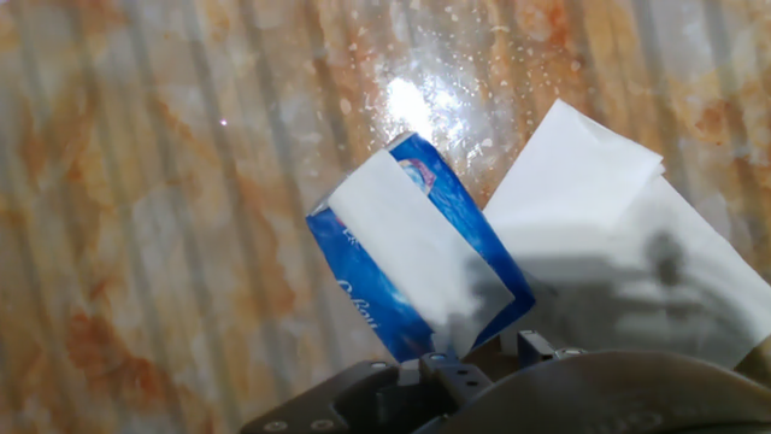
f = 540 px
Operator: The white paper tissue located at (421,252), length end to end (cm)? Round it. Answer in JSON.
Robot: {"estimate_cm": 13}
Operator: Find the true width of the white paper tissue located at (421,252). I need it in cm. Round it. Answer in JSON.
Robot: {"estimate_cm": 5}
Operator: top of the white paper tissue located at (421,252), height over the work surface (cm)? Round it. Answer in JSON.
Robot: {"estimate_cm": 6}
